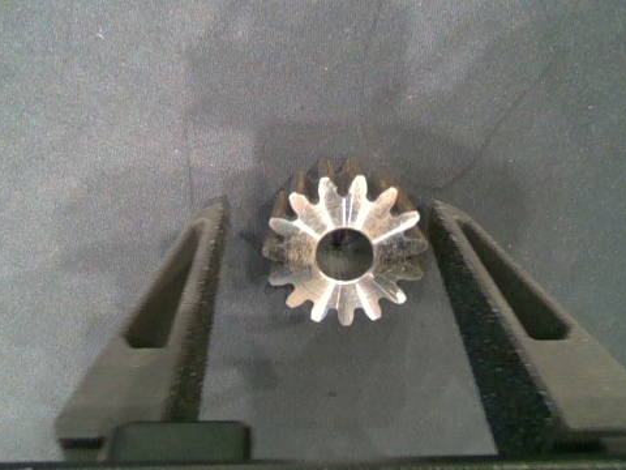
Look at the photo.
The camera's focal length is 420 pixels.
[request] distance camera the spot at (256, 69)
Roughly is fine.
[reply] Approx. 11 cm
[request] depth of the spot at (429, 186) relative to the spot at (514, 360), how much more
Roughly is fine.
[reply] Approx. 5 cm
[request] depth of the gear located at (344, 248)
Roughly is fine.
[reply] Approx. 12 cm
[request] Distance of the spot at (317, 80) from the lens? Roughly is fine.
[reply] Approx. 12 cm
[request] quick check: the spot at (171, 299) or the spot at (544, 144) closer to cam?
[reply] The spot at (171, 299)
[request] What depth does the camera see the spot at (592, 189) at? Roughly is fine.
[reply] Approx. 13 cm
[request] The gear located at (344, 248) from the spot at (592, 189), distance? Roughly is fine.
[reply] Approx. 7 cm
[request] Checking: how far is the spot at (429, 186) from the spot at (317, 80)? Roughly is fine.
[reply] Approx. 4 cm
